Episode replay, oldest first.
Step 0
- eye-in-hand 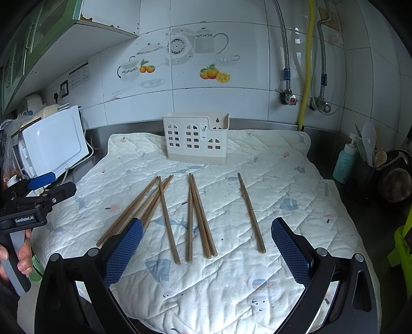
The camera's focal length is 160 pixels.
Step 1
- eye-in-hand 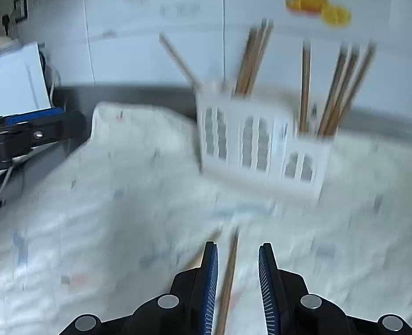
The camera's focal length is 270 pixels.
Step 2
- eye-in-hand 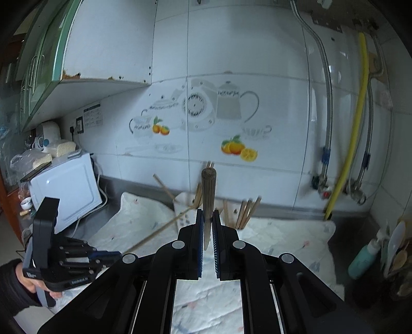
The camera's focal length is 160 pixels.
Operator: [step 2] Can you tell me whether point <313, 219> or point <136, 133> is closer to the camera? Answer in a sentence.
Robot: That would be point <313, 219>.
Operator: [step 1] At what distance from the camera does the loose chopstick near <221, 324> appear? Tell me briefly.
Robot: About 22.5cm.
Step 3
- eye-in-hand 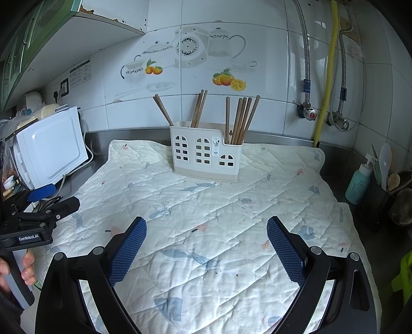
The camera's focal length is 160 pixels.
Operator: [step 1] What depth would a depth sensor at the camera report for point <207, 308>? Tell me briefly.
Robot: 7.8cm from the camera.
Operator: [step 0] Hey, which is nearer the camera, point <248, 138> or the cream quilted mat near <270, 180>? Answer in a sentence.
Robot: The cream quilted mat near <270, 180> is closer to the camera.
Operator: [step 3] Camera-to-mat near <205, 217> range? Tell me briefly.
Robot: 31.3cm.
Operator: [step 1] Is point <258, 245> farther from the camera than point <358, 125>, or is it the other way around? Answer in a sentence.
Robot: I'd go with point <358, 125>.
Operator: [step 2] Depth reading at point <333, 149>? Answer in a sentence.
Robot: It's about 31.7cm away.
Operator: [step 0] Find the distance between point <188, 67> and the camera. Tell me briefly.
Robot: Looks like 43.6cm.
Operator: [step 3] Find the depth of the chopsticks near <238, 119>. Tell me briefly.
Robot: 30.9cm from the camera.
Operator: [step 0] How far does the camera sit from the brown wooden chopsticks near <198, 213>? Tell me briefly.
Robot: 29.0cm from the camera.
